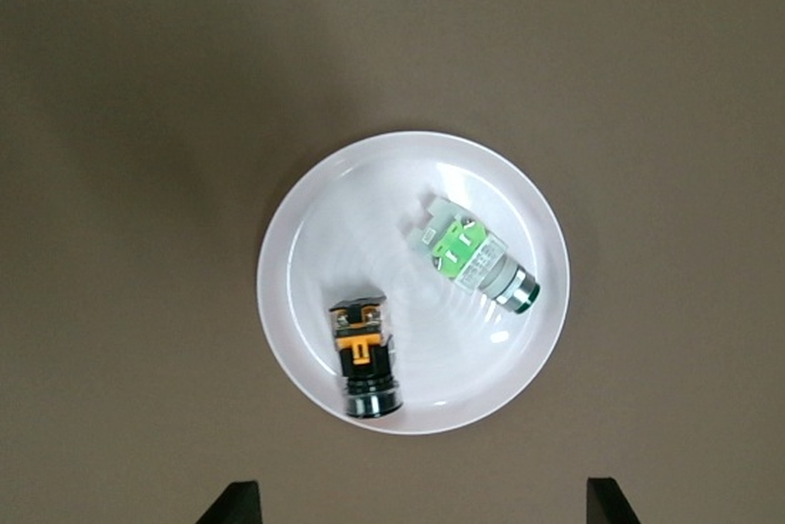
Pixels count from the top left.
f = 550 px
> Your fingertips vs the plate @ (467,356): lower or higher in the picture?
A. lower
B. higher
A.
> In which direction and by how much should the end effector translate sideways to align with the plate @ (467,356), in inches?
0.7 in to the right
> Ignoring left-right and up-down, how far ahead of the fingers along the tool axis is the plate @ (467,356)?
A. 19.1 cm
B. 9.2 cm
A.
